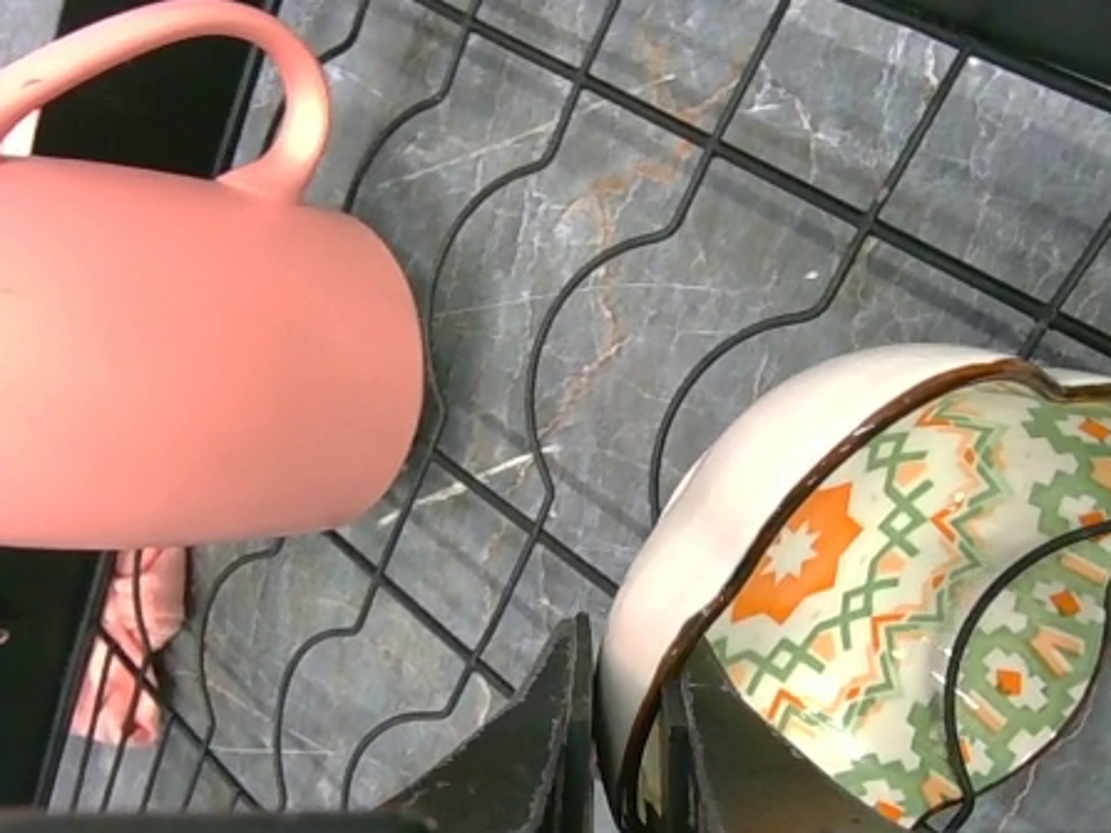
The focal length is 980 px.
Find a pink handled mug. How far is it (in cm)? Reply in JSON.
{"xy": [98, 356], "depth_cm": 16.7}
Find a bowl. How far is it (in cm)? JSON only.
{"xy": [838, 530], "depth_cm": 16.3}
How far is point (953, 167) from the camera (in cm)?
18.7
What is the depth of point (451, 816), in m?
0.077
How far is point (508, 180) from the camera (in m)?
0.244
